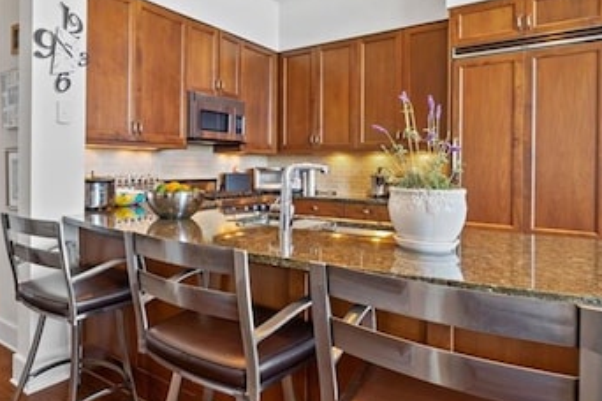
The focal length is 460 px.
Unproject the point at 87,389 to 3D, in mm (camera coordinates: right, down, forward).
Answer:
(-1132, 992, 2306)

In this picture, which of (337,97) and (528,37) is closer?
(528,37)

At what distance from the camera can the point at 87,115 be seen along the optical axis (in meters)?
2.78

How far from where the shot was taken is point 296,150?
4819 mm

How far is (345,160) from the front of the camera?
15.9 ft

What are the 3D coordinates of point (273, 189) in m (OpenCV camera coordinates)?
(-0.34, -0.13, 5.01)

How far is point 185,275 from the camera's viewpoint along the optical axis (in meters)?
1.46

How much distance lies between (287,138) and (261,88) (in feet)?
1.92

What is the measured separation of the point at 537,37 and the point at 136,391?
3.42 m

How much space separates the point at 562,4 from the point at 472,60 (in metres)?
0.61

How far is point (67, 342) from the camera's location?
2451 millimetres

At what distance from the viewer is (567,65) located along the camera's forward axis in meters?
3.43

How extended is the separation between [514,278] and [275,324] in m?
0.62

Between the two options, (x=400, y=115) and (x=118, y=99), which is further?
(x=400, y=115)

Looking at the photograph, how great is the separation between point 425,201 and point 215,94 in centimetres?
281

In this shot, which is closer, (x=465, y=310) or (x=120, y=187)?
(x=465, y=310)

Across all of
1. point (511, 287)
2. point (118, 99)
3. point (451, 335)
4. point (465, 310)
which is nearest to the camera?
point (465, 310)

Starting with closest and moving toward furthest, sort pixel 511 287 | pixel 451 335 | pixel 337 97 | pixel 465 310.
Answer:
pixel 465 310
pixel 511 287
pixel 451 335
pixel 337 97

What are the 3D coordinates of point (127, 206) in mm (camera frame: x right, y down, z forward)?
(-1185, 42, 2942)

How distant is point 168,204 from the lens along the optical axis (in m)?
2.26

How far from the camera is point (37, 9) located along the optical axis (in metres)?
2.14

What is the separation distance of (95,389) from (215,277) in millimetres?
1073

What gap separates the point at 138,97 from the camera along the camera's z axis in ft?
10.4
